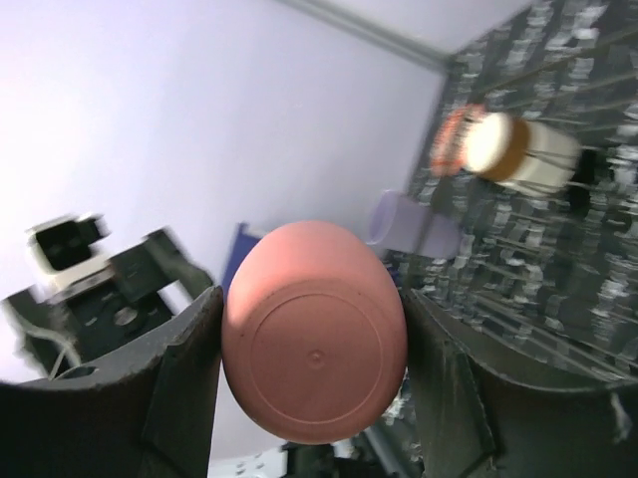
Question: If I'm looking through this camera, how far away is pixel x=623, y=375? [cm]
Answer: 31.2 cm

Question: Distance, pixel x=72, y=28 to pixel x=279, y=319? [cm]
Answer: 85.1 cm

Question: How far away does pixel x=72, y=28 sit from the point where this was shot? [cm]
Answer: 70.2 cm

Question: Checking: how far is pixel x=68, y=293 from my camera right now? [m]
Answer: 0.325 m

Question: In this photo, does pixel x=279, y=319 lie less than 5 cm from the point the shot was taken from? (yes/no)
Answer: no

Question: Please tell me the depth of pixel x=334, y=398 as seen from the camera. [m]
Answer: 0.107 m

